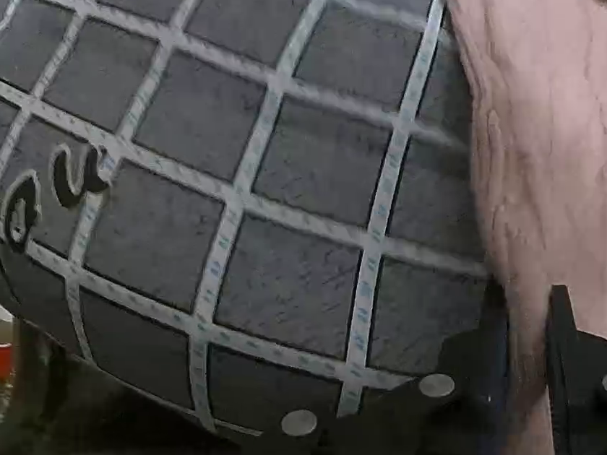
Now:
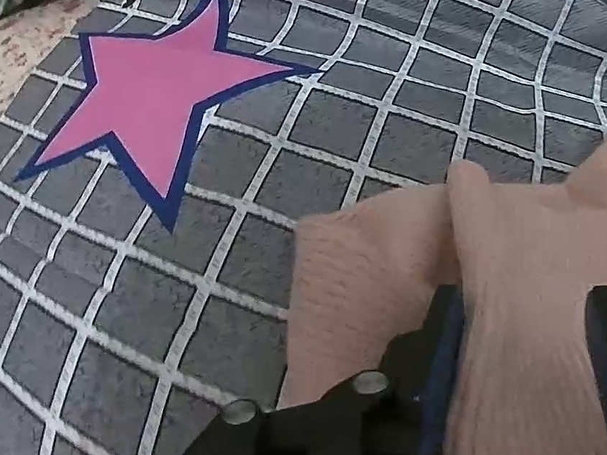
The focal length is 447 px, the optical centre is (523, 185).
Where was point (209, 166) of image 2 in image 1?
out of view
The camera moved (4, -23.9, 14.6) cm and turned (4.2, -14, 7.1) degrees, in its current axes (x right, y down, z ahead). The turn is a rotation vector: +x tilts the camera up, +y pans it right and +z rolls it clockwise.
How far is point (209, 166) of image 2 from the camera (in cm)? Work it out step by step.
Same point in image 1: out of view, so can't triangulate
Estimated depth ≈ 16.1 cm
